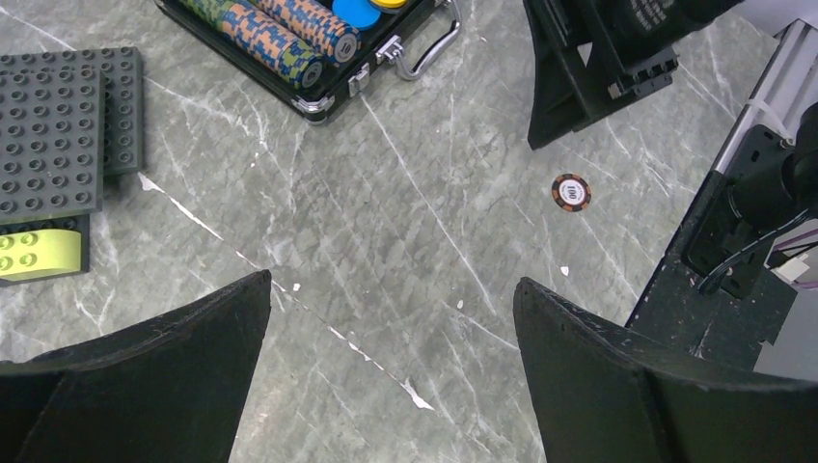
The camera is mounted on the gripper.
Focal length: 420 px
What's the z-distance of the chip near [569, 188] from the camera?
16.2 inches
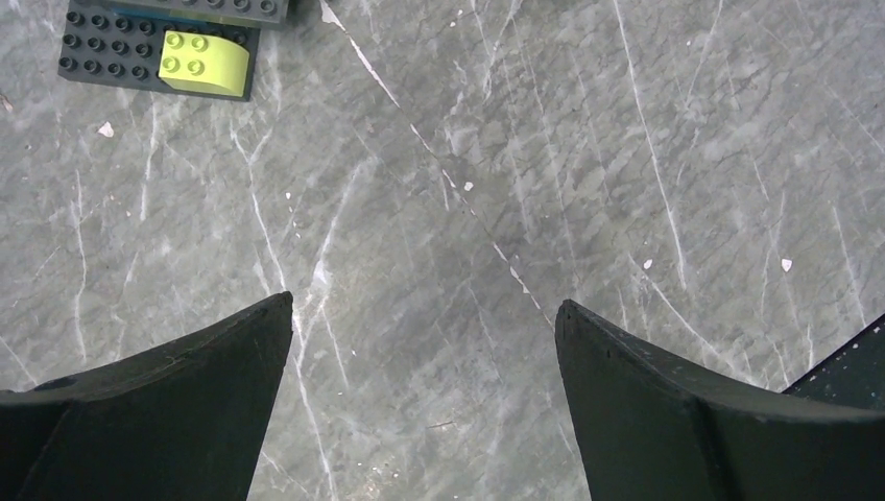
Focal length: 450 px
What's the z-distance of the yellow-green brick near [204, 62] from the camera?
11.5 inches
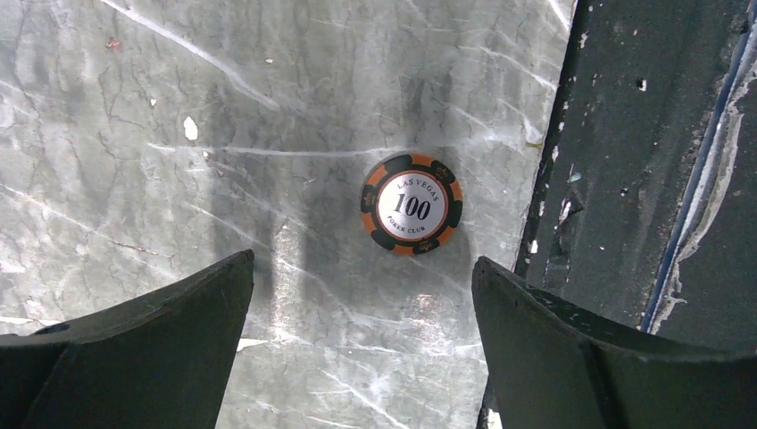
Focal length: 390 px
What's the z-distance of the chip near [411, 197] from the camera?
5.9 inches
